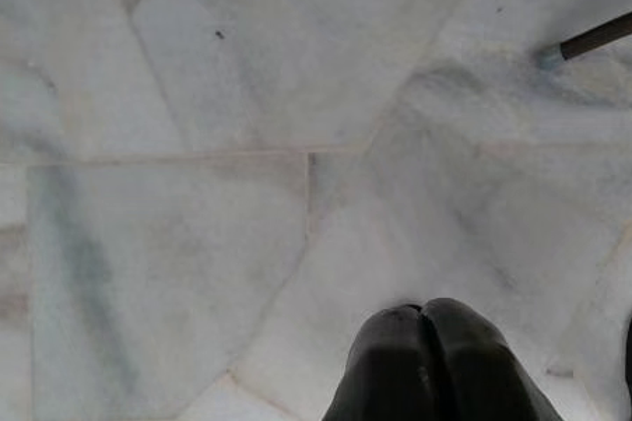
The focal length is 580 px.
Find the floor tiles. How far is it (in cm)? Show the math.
Pixel: (178, 230)
Edge pixels: (167, 161), (176, 413)
Size in pixels = sqrt((176 - 167)**2 + (413 - 161)**2) = 252 px
Actual size ~ 30.4 cm
Distance from the camera = focal length * actual size / size in pixels = 580 * 30.4 / 252 = 70.0 cm
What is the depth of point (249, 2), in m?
0.699
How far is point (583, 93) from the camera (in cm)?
68.2
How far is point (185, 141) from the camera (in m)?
0.695
